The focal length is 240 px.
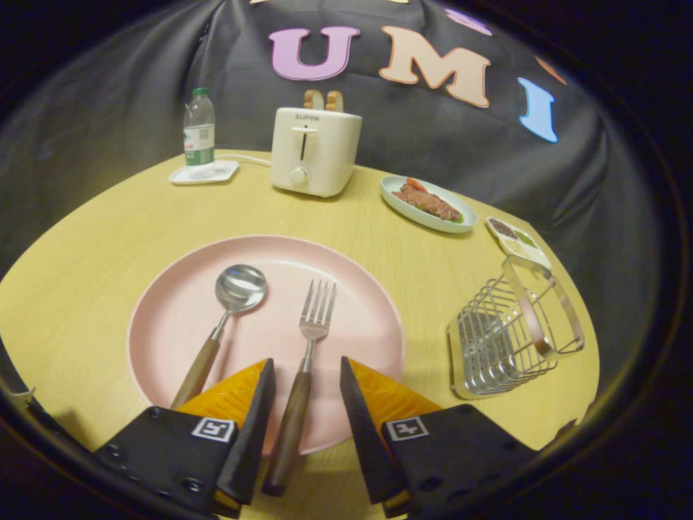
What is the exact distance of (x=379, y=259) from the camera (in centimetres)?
29.7

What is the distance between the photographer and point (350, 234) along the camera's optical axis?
1.079 feet

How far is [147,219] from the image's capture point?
0.266 meters

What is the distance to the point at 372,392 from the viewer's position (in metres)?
0.098

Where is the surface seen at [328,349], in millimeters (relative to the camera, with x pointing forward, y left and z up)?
(179, 13, -83)

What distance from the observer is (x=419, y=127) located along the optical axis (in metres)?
0.587

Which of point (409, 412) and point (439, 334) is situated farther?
point (439, 334)

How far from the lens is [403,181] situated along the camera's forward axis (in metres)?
0.502

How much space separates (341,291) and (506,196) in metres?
0.754

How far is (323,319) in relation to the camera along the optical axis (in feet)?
0.649

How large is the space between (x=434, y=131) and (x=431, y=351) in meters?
0.692

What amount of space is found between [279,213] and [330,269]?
159 mm

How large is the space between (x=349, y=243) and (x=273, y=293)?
0.454 feet

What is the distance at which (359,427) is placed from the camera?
7.3cm

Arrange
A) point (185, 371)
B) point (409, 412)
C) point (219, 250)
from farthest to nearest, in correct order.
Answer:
point (219, 250), point (185, 371), point (409, 412)

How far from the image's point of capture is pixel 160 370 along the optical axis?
115 millimetres

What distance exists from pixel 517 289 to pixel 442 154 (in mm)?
662

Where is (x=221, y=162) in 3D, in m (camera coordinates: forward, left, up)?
(0.478, 0.295, 0.281)

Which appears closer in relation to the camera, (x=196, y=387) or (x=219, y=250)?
(x=196, y=387)

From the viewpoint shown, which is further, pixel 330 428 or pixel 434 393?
pixel 434 393

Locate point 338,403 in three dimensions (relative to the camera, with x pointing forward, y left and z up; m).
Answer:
(0.140, 0.002, -0.117)

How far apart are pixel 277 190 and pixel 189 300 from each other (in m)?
0.296

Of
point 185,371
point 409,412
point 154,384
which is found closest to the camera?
point 409,412
